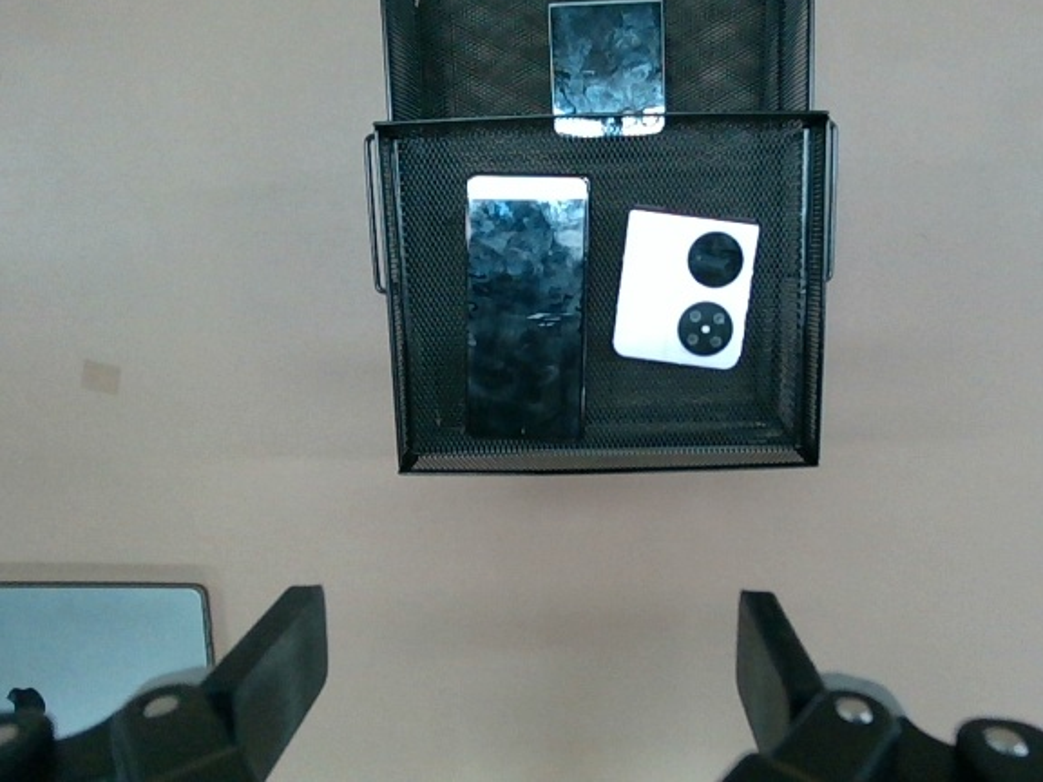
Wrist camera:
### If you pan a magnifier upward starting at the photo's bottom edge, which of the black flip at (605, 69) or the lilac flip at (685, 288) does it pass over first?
the lilac flip

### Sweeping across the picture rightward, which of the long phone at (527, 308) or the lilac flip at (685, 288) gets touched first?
the long phone

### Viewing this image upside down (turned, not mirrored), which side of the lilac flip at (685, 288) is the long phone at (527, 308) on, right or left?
right

